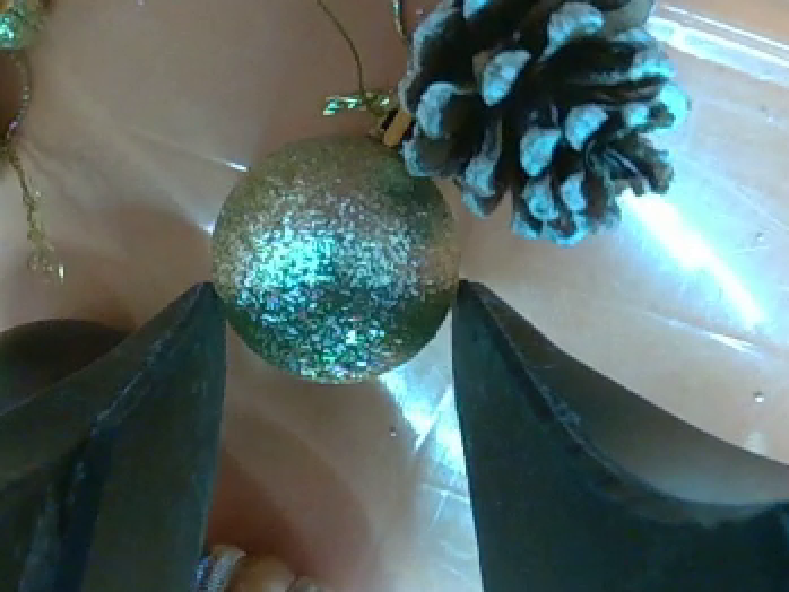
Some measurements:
Input: If the arm must stay on the far side of the gold glitter ball from the pine cone, which side of the gold glitter ball should it be on, right or left?
Output: left
Input: Which direction, right or left, would you tug the pine cone to get it nearer the middle of the image?
Output: left
